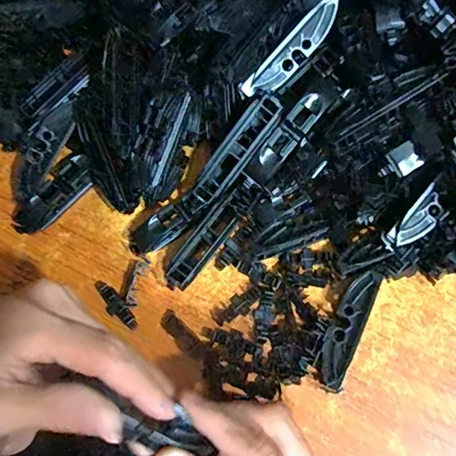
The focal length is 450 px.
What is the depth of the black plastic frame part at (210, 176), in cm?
28.7
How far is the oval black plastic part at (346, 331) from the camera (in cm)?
27.6
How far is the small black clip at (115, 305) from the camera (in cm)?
29.2
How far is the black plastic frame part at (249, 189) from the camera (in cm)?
28.2
